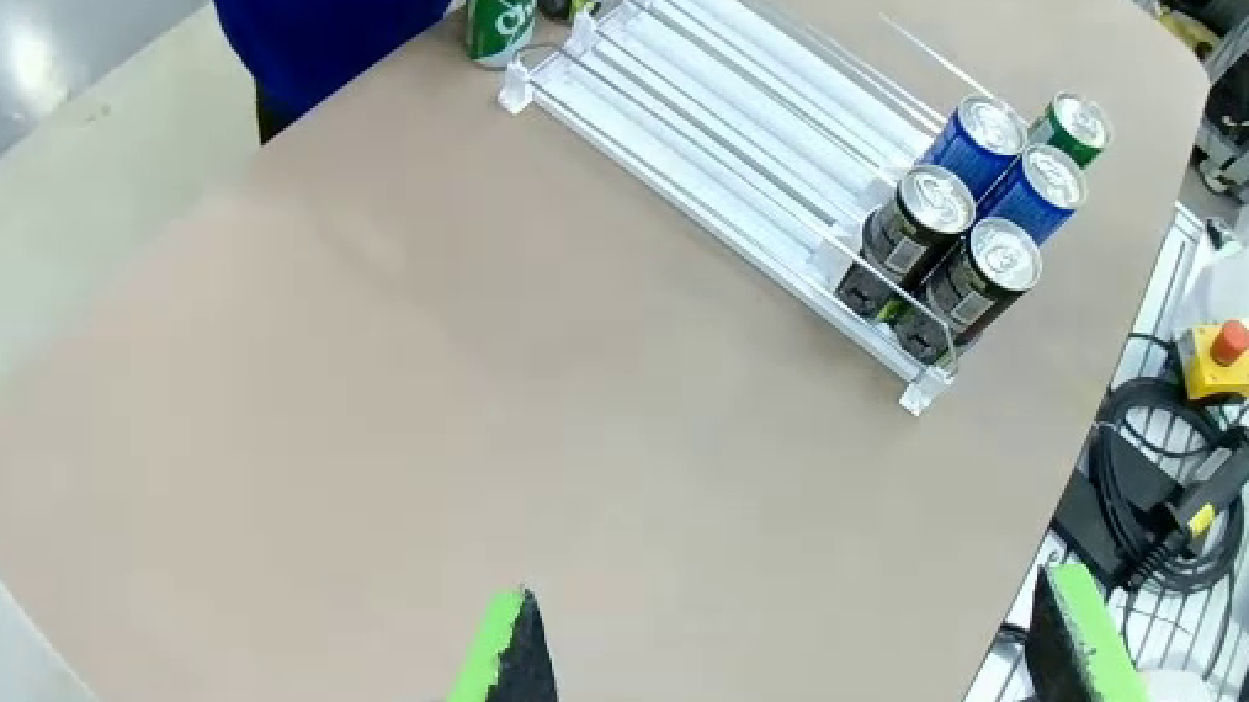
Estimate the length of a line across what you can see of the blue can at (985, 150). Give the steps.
Real size ≈ 5.0 cm
Edges: (946, 122), (1008, 166)
Size in pixels = sqrt((1008 - 946)^2 + (166 - 122)^2) = 76 px
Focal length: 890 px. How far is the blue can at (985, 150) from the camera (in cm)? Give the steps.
Distance from the camera = focal length * real size / size in pixels = 890 * 5.0 / 76 = 58.6 cm
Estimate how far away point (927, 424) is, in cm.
60.8
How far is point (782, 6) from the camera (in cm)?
75.9
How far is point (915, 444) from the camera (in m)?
0.599
